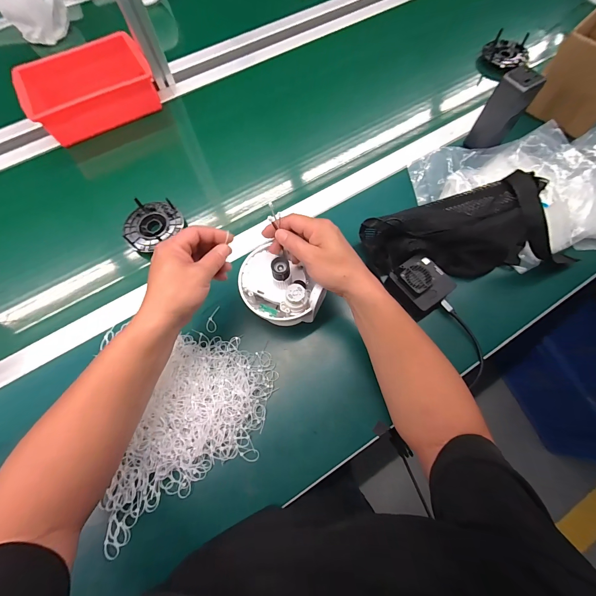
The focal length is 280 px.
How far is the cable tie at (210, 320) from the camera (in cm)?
44.8
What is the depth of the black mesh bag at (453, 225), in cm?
43.3
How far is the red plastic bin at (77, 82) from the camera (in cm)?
60.0
